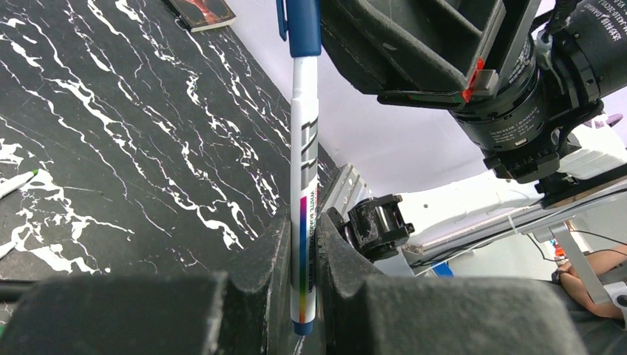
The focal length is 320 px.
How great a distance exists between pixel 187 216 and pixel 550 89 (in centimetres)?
35.4

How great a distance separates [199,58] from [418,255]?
645 millimetres

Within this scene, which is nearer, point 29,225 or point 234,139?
point 29,225

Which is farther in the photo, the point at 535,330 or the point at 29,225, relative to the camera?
the point at 29,225

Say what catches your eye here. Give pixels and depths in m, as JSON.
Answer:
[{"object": "green-tipped pen", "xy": [16, 182], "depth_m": 0.257}, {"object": "white marker pen", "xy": [304, 185], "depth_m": 0.117}, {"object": "blue cap", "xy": [303, 26], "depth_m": 0.101}]

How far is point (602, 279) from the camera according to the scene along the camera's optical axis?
0.69 metres

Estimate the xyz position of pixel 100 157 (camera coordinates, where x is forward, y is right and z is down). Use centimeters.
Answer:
(32.3, -21.1, -2.3)

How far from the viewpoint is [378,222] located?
1.468 ft

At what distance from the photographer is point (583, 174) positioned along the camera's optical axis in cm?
38.1

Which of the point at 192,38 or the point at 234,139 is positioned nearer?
the point at 234,139

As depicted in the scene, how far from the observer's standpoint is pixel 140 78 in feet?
1.35

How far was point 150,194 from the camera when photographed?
1.137 feet

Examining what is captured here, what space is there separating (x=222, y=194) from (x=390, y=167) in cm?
44.3

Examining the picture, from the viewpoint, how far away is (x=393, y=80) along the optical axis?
0.15m

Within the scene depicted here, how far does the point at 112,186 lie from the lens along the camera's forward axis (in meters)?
0.32

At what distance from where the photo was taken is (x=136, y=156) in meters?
0.35

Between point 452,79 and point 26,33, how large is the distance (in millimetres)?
415

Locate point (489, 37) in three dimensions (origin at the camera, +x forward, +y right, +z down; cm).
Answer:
(13.4, 7.7, -6.1)
